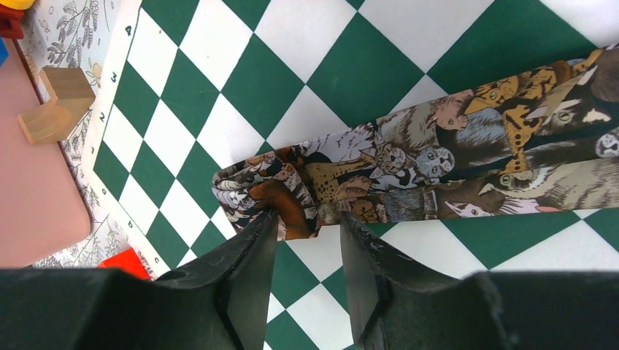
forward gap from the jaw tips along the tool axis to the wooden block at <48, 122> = 11 cm
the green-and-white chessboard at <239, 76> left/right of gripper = Left
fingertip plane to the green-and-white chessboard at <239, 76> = 6 cm
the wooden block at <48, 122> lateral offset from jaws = Left by 21 cm
